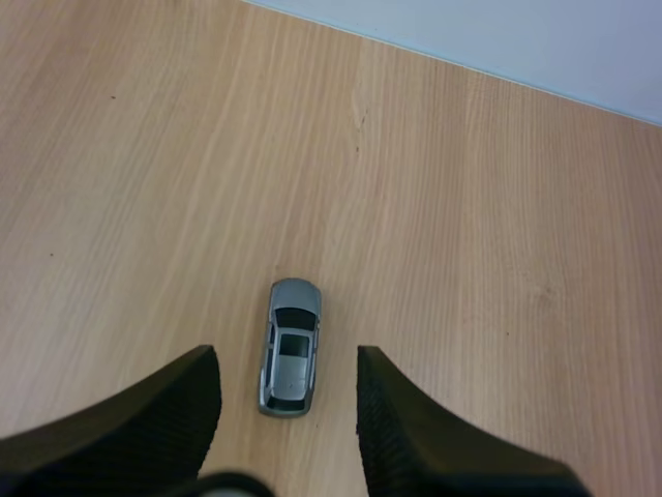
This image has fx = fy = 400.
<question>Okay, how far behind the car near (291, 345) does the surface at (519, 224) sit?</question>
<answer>0.077 metres</answer>
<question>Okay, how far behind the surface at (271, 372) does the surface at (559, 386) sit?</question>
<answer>0.049 metres</answer>
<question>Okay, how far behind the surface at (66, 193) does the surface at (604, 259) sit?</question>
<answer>0.057 metres</answer>
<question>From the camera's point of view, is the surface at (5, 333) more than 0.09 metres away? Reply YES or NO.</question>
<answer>YES</answer>
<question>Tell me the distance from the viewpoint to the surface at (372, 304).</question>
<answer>0.226 metres</answer>
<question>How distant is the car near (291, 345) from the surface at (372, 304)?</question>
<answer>0.058 metres</answer>
